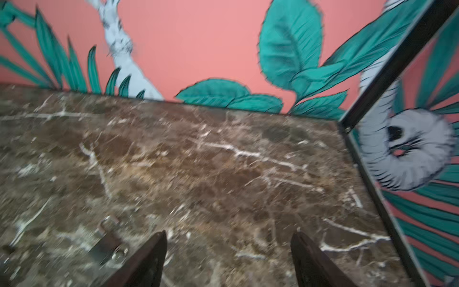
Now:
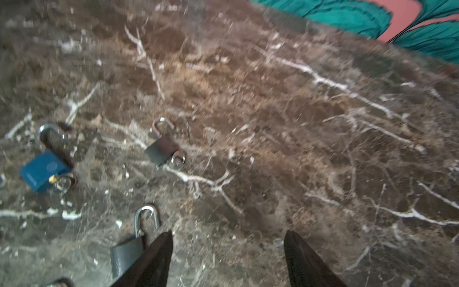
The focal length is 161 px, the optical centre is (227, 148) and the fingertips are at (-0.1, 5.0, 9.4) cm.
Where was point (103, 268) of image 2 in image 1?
out of view
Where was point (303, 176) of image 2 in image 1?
[232, 238]
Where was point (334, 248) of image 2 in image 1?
out of view
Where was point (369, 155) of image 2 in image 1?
[283, 205]
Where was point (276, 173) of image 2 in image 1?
[210, 242]
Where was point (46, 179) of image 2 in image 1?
out of view
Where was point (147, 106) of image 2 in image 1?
[94, 208]
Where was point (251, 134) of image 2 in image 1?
[187, 212]
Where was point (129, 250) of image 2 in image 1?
out of view
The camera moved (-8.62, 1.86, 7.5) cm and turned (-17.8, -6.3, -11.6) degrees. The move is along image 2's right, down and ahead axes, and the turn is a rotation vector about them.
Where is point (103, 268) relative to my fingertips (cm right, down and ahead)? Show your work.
Same point in image 1: out of view, so can't triangulate
Estimated depth: about 17.7 cm
Right of the camera: about -13.7 cm
Down from the camera: about 12.3 cm
Offset = (right, down, depth) - fingertips = (-13.7, 12.3, 17.7) - (-0.1, 5.0, 9.4) = (-13.6, 7.3, 8.3) cm
Would closing now pinch that exact spot? no
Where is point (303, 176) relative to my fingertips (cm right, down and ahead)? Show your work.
Same point in image 1: (232, 238)
Lens distortion: small
Corrected for the turn = (232, 238) rotated by (17.8, 6.3, 11.6) degrees = (237, 182)
Disparity in x = 237 - 303 = -66 px
Pixels from centre = 237 - 227 = 10 px
Depth = (focal length * move right - pixels from centre * move ahead) / disparity = (161 * (-8.62) - 10 * 7.5) / (-66) = (-1387.82 - 75) / (-66) = -1462.82 / (-66) = 22.2 cm
Right of the camera: about 10.4 cm
Down from the camera: about 3.6 cm
Offset = (right, down, depth) - fingertips = (10.4, 3.6, 22.2) - (-0.1, 5.0, 9.4) = (10.5, -1.4, 12.8) cm
Would closing now pinch that exact spot? no
